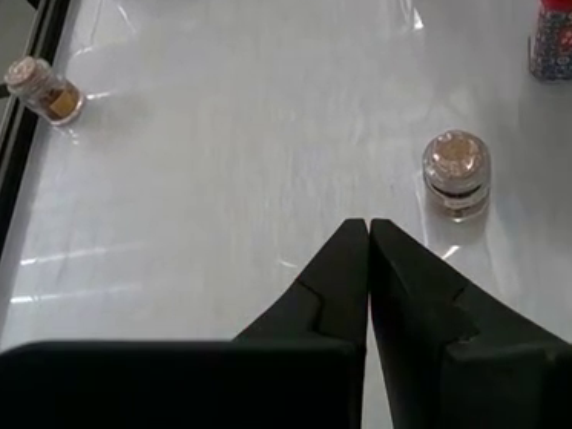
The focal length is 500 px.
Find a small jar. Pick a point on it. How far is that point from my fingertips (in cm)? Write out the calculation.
Where the fingertips would meet: pixel (371, 244), depth: about 11.0 cm
Small jar: pixel (43, 91), depth: about 42.6 cm
Ahead = object depth - fingertip depth = 42.6 - 11.0 = 31.6 cm
Right of the fingertips: about -25.3 cm
Down from the fingertips: about -7.6 cm
Distance = sqrt(ahead^2 + right^2 + down^2) = sqrt(31.6^2 + (-25.3)^2 + (-7.6)^2) = 41.2 cm
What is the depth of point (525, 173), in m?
0.330
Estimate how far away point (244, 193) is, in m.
0.374
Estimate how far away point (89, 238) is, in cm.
38.9
